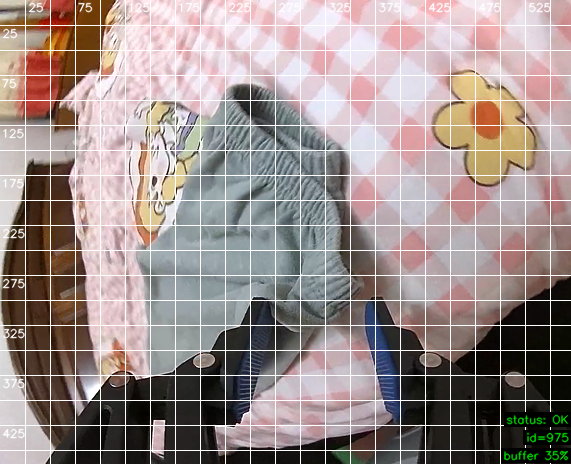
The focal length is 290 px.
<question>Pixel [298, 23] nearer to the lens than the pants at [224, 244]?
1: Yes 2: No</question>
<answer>1</answer>
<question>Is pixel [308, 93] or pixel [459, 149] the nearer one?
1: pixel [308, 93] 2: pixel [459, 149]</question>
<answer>2</answer>
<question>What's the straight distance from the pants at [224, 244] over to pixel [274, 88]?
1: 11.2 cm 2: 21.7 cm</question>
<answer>1</answer>
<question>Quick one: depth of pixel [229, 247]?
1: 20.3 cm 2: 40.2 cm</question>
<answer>1</answer>
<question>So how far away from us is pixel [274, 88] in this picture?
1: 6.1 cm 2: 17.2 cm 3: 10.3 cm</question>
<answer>2</answer>
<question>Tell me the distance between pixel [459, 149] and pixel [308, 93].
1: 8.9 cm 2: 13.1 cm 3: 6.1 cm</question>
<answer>1</answer>
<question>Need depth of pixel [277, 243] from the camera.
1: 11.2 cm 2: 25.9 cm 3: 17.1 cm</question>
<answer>3</answer>
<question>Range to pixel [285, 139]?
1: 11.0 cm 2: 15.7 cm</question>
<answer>2</answer>
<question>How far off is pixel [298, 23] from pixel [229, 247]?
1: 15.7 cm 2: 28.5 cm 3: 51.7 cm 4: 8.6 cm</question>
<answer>1</answer>
